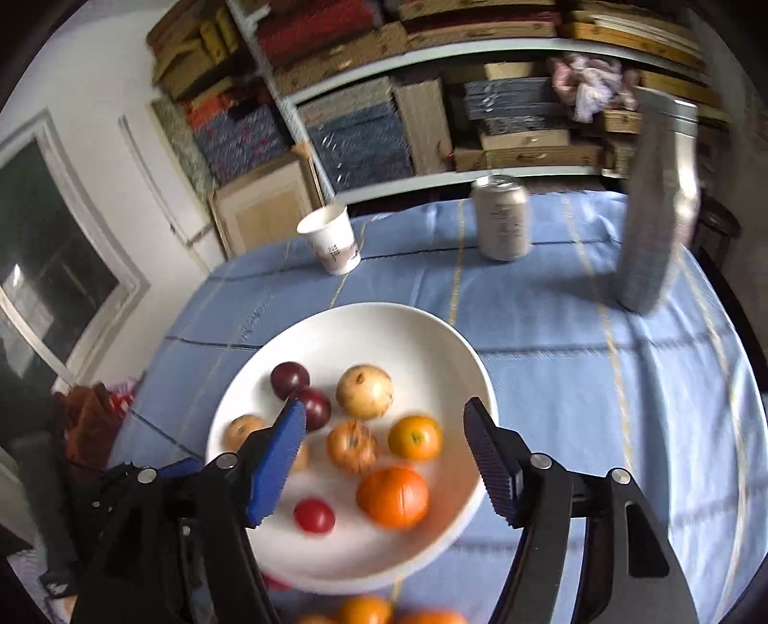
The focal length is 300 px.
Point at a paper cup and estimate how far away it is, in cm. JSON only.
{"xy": [331, 239], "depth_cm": 36.9}
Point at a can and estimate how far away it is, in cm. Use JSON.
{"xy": [502, 219], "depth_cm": 28.2}
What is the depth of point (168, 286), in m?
1.134
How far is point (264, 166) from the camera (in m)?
1.118
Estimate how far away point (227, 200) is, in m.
1.215
